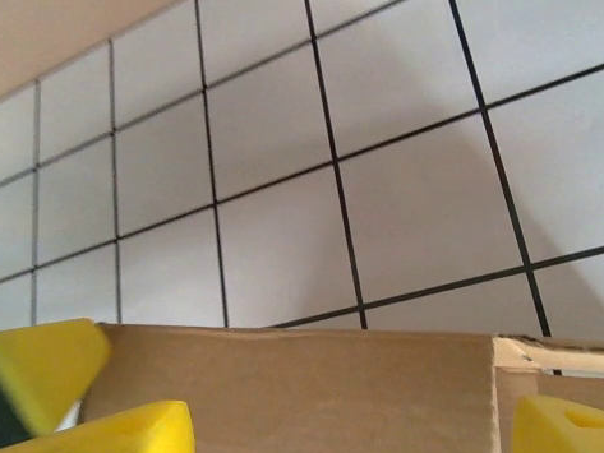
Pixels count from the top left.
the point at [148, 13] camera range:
46 centimeters
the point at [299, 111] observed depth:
36 centimeters
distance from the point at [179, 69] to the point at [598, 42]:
31 centimeters
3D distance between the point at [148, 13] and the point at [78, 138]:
13 centimeters
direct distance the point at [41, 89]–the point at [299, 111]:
31 centimeters
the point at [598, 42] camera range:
27 centimeters
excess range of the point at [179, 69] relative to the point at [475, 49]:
12 centimeters
